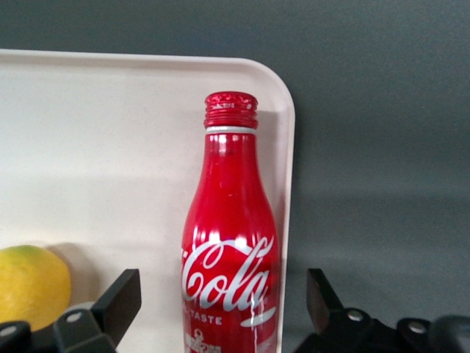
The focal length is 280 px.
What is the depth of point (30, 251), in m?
0.16
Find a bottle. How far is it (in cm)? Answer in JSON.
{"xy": [231, 243], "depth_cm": 13.4}
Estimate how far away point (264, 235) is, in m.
0.14
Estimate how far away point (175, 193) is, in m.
0.18
